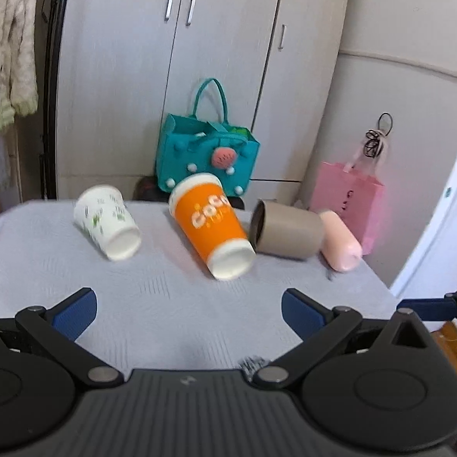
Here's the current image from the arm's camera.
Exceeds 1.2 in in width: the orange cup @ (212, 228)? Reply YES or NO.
YES

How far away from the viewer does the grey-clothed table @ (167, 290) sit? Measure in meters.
0.326

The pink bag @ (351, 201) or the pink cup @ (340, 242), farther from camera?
pink bag

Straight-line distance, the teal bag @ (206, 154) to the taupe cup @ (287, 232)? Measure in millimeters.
489

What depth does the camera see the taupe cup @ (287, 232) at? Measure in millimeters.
390

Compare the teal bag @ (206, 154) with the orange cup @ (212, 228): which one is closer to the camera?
orange cup

